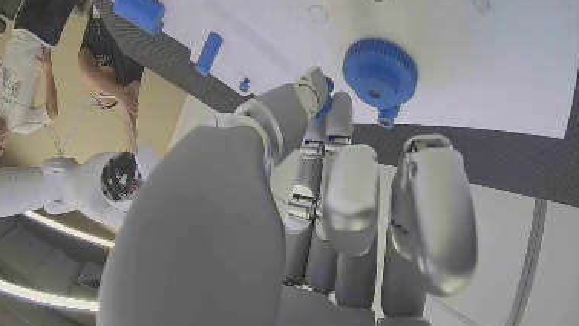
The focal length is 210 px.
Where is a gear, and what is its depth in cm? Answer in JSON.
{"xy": [380, 75], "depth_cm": 12.8}
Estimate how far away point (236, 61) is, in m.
0.249
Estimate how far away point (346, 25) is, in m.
0.128
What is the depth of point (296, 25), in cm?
15.5
